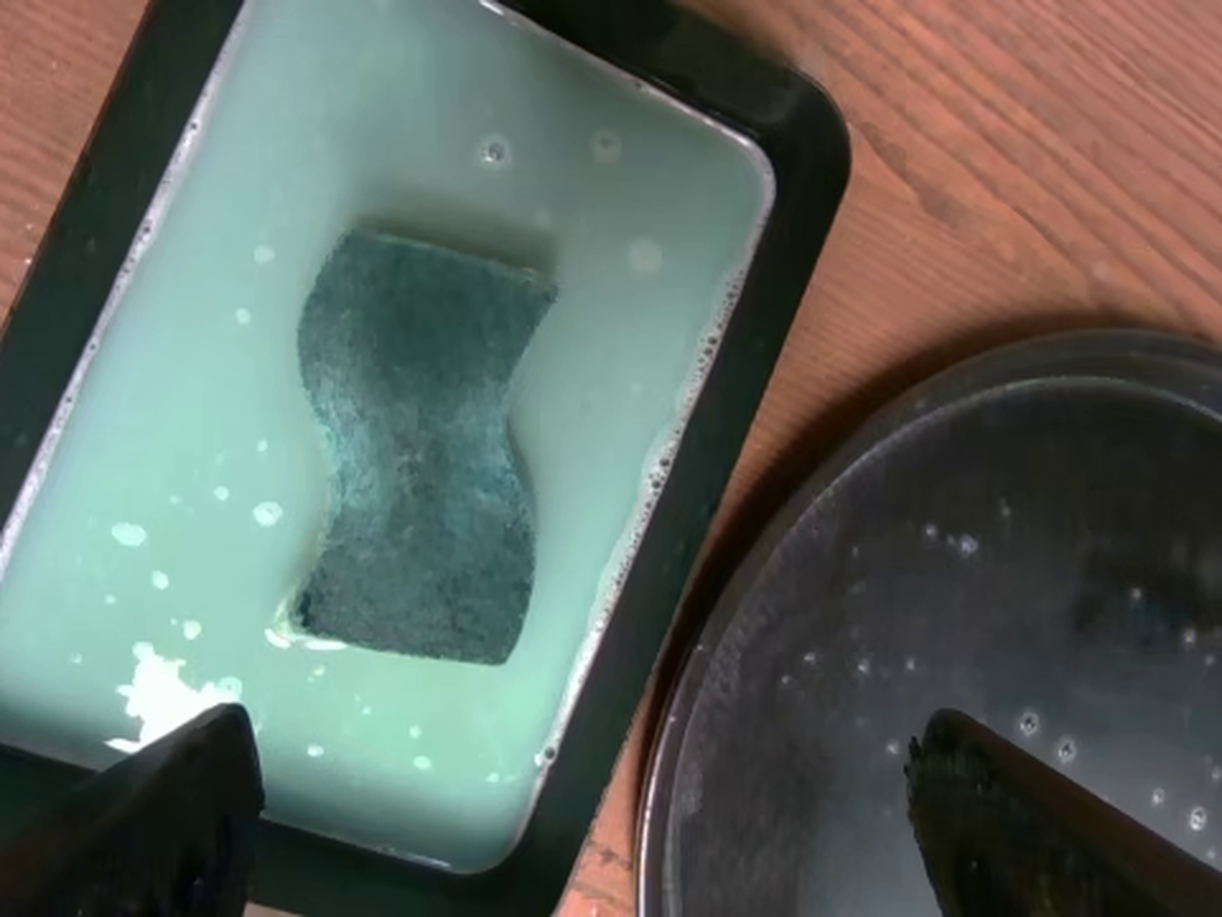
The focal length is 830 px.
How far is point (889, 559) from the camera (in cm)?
29.6
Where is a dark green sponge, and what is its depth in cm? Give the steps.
Position in the image: (421, 444)
Opposite edges: (399, 654), (431, 250)
Apparent span = √((431 − 399)² + (654 − 250)²) = 405 px
Actual span ≈ 11.1 cm
Depth = focal length × actual span / apparent span = 830 × 11.1 / 405 = 22.7 cm
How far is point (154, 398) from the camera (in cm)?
23.5
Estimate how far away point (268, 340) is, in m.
0.24
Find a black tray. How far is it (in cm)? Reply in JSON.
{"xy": [1093, 513], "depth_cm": 31.5}
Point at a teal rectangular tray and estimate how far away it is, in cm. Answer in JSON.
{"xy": [72, 513], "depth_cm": 23.1}
